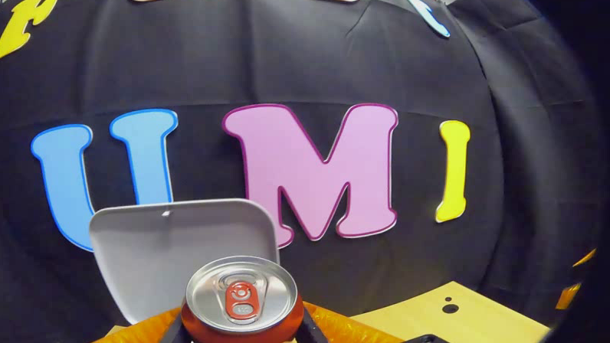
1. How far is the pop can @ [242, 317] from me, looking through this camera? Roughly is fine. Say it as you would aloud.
nine centimetres
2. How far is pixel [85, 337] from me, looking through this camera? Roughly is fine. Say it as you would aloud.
thirty-three centimetres
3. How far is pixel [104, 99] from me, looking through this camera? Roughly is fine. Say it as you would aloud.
thirty-three centimetres
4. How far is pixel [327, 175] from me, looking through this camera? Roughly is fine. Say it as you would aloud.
forty-eight centimetres
